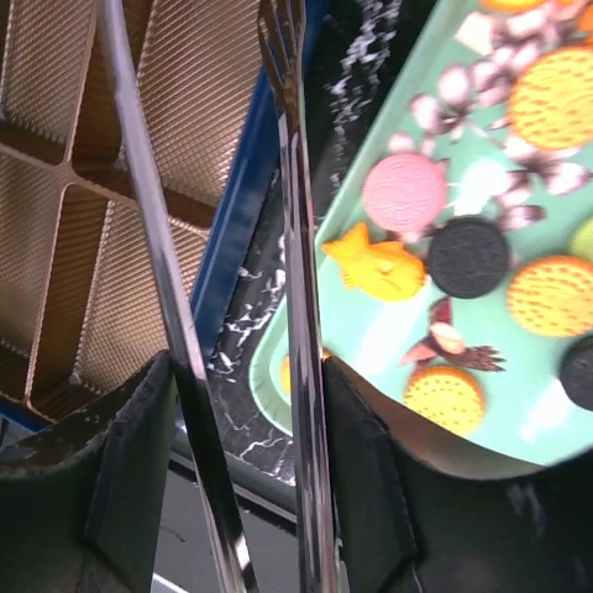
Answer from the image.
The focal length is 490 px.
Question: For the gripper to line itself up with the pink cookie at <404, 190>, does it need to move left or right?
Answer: right

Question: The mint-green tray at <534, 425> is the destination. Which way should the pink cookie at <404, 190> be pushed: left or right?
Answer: right

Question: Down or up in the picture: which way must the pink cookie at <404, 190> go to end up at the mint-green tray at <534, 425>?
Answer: down

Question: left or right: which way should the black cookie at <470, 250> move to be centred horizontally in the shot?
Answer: left

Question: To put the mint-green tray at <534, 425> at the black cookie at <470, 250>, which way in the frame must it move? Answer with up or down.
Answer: up

